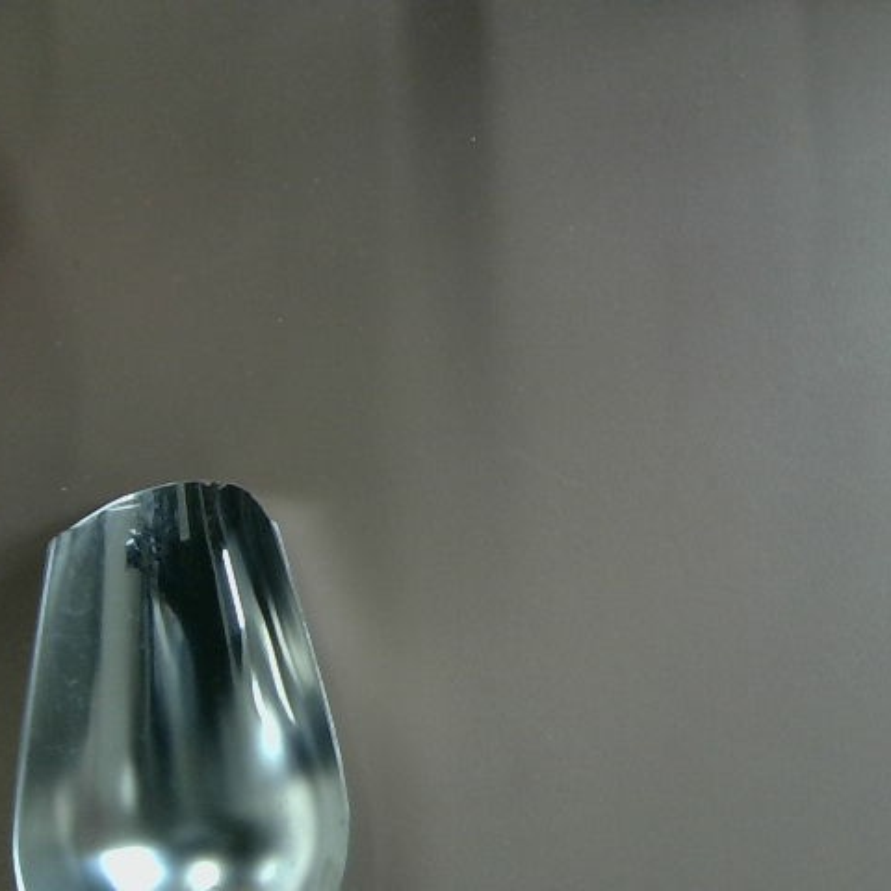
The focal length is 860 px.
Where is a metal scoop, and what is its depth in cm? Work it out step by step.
Position in the image: (180, 756)
Endpoints: (30, 686), (322, 686)
Span in the image = 322 - 30 = 292 px
Real span ≈ 8.4 cm
Depth = focal length * real span / span in the image = 860 * 8.4 / 292 = 24.7 cm
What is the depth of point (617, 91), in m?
0.27
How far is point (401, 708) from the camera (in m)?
0.28
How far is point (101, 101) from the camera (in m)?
0.27
